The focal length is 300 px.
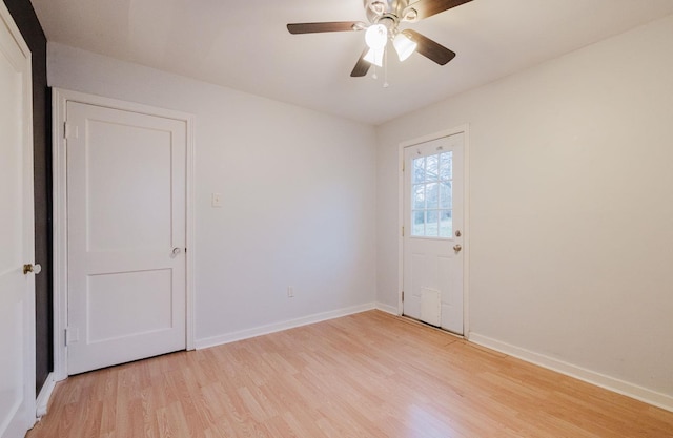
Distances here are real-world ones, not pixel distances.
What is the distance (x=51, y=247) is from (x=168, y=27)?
1.76 m

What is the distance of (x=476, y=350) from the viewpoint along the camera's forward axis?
8.85 feet

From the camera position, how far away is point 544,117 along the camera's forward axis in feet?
7.92

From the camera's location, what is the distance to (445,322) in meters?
3.13

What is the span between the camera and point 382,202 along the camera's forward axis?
3920 mm

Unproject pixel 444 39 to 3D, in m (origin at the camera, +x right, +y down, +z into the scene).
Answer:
(0.75, -1.26, 2.09)

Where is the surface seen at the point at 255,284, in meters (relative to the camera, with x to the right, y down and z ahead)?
(-0.83, 0.66, 3.03)

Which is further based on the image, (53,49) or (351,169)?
(351,169)

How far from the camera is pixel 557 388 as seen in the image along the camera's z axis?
6.82 ft

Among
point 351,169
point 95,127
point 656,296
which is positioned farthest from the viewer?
point 351,169

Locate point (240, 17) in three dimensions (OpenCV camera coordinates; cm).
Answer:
(-61, -127, 188)

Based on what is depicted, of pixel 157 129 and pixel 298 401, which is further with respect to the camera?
pixel 157 129

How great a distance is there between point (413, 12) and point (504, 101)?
156 centimetres

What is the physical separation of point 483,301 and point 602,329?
2.82 feet

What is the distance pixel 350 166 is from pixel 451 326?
7.07ft

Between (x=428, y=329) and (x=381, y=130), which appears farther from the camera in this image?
(x=381, y=130)

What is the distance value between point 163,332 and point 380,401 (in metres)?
1.88

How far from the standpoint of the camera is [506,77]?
264cm

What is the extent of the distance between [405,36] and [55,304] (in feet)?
9.78

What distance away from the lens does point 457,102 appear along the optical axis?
302 centimetres

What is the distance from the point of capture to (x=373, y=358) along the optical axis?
253 cm

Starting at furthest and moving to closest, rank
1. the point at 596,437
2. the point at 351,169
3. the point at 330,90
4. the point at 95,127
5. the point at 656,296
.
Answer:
the point at 351,169
the point at 330,90
the point at 95,127
the point at 656,296
the point at 596,437

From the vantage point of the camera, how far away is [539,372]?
2305 millimetres
